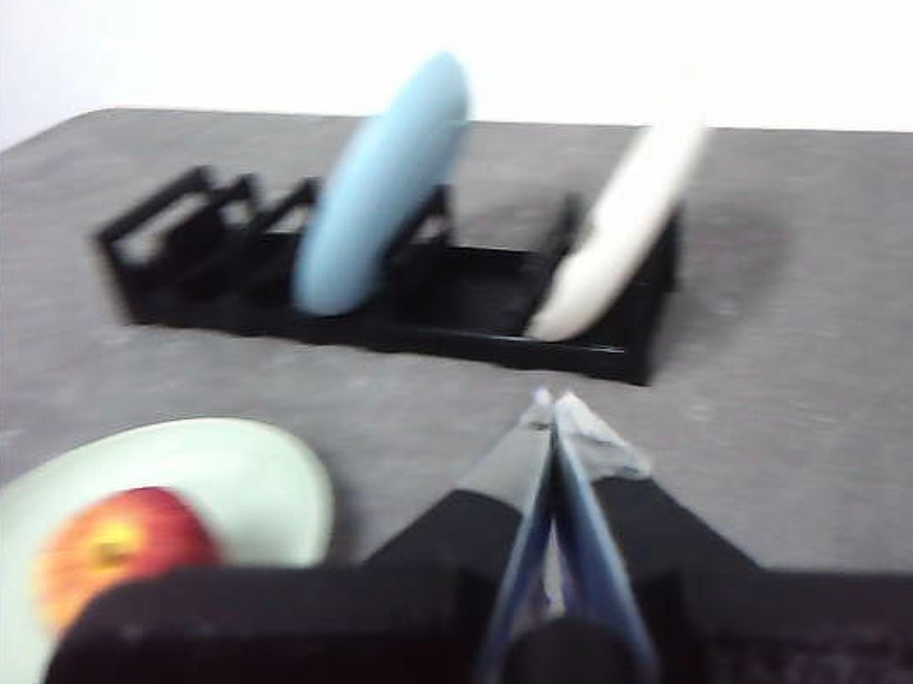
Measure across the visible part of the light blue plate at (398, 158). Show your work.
Real span ≈ 18.4 cm
Opposite edges: (303, 310), (458, 63)
Span in pixels = √((458 − 303)² + (310 − 63)²) = 292 px
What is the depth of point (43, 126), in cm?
105.5
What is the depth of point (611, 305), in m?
0.48
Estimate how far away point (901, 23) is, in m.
0.70
